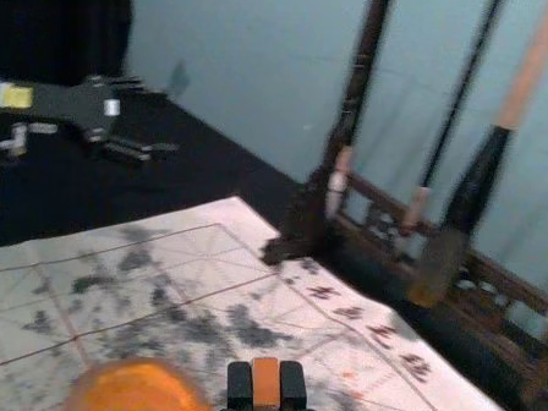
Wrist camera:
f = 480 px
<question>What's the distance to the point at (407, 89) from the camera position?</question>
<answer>It's roughly 0.523 meters from the lens.</answer>
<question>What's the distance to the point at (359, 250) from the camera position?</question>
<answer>It's roughly 0.530 meters from the lens.</answer>
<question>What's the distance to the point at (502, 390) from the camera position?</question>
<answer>It's roughly 0.383 meters from the lens.</answer>
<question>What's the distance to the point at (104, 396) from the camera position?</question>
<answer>It's roughly 0.287 meters from the lens.</answer>
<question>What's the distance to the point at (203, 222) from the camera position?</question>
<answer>It's roughly 0.529 meters from the lens.</answer>
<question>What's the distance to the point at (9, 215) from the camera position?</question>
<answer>It's roughly 0.468 meters from the lens.</answer>
